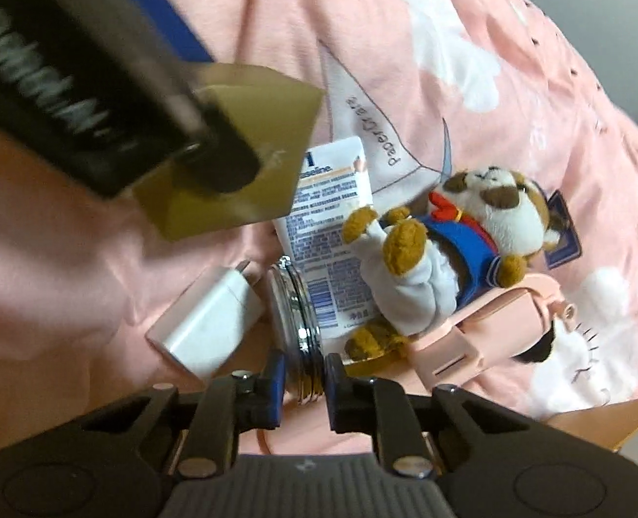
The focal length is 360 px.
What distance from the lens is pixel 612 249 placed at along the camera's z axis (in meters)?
0.261

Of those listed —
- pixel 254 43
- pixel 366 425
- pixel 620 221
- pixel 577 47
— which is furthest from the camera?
pixel 577 47

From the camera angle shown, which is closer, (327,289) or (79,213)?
(79,213)

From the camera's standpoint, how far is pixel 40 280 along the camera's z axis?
107 millimetres

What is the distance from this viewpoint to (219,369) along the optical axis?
18.6 centimetres

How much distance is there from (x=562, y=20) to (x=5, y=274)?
1.711m

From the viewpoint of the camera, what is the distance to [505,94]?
0.212m

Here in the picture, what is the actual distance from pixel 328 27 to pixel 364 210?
0.303 ft

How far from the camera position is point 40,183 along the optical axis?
0.336 ft

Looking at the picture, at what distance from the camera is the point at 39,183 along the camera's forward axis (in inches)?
4.01

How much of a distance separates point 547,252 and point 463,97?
0.104 metres

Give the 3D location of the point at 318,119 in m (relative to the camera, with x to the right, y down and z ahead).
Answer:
(0.000, -0.072, 0.180)

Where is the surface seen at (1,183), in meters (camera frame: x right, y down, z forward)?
(-0.107, -0.027, 0.087)

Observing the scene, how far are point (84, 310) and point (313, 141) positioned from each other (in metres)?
0.141

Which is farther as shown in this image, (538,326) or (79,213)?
(538,326)

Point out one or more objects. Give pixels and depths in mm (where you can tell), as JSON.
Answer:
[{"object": "white charger", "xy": [210, 325], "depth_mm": 178}, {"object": "gold box", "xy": [278, 122], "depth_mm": 127}, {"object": "white tube", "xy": [328, 239], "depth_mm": 191}, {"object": "orange box", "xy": [626, 418]}, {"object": "round compact", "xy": [296, 322], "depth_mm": 141}]

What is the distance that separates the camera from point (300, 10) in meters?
0.146

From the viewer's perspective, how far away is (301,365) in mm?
132
